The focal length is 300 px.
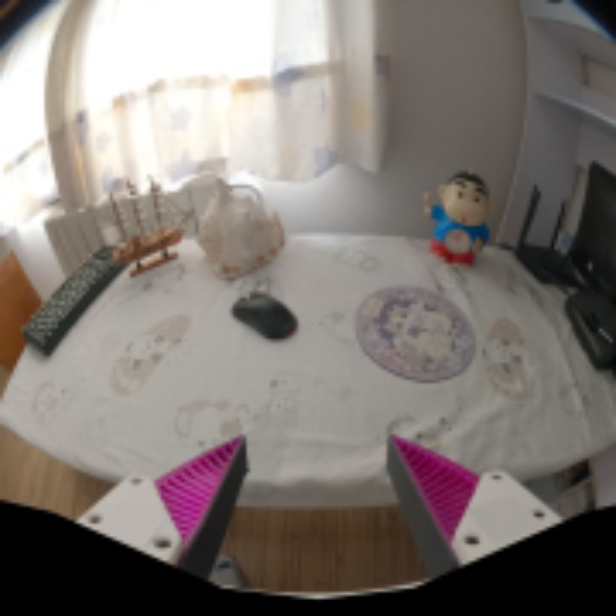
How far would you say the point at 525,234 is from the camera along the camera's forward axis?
0.659 m

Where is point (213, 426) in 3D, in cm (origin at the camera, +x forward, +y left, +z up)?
(37.3, 13.0, -15.9)

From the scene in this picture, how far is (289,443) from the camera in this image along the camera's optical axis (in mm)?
359

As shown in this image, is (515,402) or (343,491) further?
(515,402)

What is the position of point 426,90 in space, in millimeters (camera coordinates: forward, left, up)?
(631, -326, 632)

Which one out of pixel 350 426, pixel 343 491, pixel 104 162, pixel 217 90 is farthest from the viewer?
pixel 104 162

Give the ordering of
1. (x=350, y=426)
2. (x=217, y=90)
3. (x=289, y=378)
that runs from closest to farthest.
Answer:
1. (x=350, y=426)
2. (x=289, y=378)
3. (x=217, y=90)

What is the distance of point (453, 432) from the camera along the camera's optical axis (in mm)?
358

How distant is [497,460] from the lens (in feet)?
1.042

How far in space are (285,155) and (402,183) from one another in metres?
0.371

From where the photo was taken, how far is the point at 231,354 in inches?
18.43

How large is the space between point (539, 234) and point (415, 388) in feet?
3.052

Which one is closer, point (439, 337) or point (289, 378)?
point (289, 378)

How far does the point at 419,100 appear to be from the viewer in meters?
0.658

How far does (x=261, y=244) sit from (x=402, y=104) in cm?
57.8

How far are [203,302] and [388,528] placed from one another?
1038 millimetres

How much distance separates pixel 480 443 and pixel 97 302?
2.582ft

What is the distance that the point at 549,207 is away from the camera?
2.530ft

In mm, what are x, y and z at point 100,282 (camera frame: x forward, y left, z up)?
(580, 489, 69)

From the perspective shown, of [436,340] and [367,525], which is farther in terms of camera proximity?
[367,525]

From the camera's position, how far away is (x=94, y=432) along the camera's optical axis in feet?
1.112

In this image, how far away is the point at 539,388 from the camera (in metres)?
0.395

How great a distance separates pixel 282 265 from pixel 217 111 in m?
0.543
